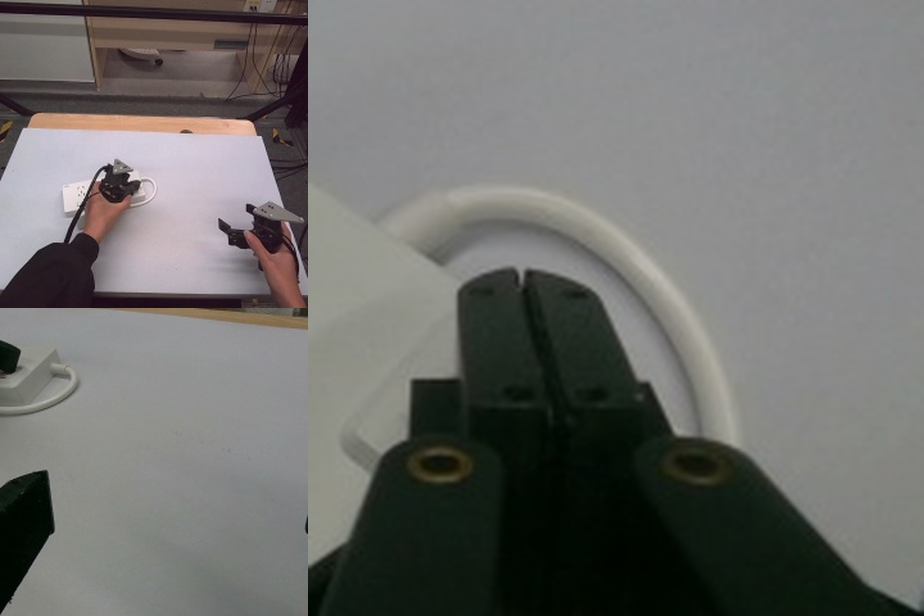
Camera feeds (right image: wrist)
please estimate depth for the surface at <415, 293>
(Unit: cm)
11.8 cm

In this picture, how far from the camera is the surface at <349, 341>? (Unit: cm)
11.0 cm

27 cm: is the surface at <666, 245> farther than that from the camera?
nope

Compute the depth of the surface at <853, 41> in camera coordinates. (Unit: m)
0.225 m

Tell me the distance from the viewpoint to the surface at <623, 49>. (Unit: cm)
20.1 cm

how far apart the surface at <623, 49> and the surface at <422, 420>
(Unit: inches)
5.4 in

